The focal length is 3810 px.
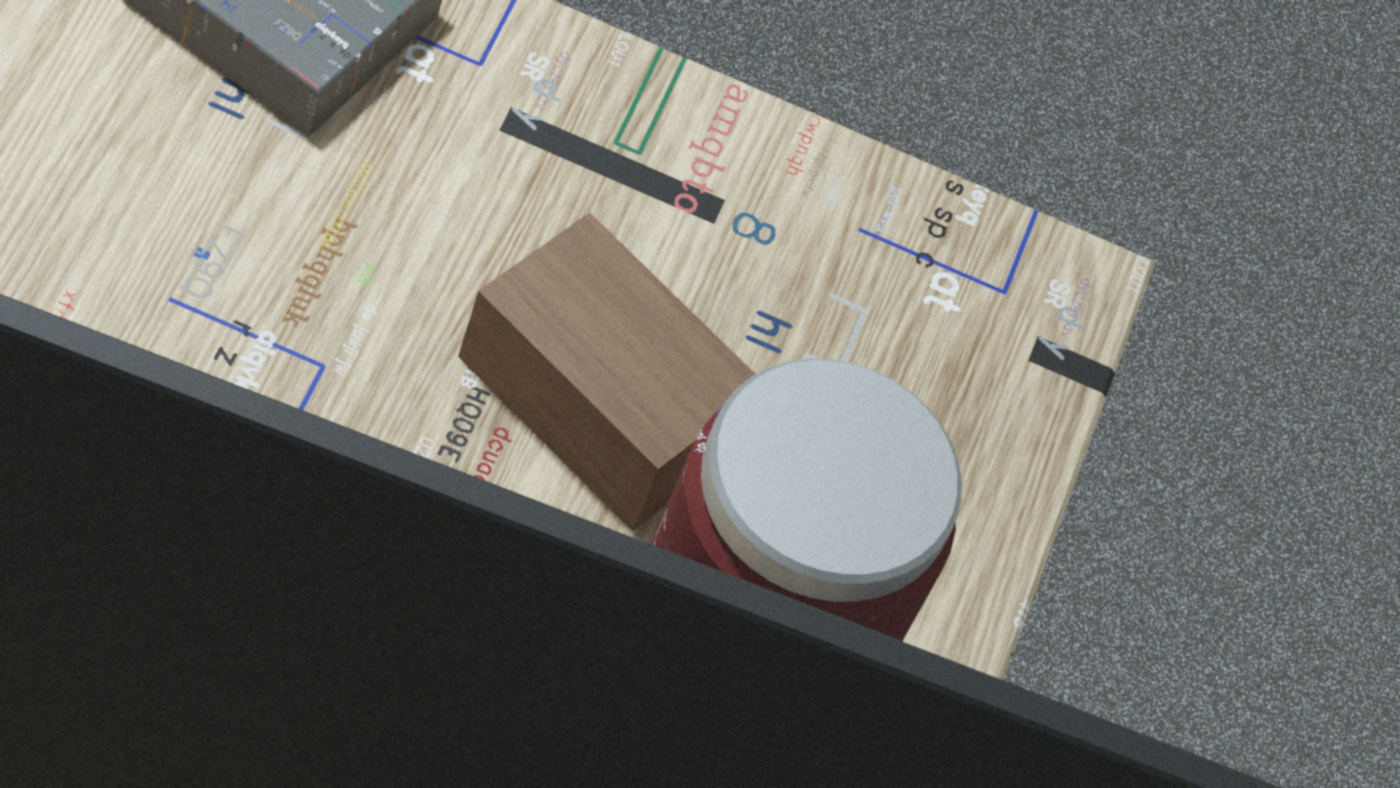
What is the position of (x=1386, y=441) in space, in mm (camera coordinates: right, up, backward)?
(440, -30, -2442)

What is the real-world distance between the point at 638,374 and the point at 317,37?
0.563 ft

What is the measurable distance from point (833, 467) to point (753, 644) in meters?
0.36

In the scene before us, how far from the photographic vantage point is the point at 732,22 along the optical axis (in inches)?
98.61

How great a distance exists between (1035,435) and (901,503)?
210mm

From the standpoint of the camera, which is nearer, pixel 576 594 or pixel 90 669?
pixel 576 594

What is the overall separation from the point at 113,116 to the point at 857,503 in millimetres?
337

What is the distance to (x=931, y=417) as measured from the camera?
44.78 inches

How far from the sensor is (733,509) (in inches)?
43.53

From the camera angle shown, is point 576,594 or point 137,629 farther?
point 137,629

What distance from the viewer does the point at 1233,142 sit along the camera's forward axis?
254.5 cm

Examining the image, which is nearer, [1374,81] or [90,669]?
[90,669]

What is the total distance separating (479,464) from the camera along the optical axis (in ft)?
4.15

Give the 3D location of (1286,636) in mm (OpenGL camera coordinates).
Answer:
(361, -149, -2347)

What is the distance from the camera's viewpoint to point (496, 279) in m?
1.26

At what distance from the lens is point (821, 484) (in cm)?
111.6

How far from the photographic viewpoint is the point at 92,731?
873 millimetres
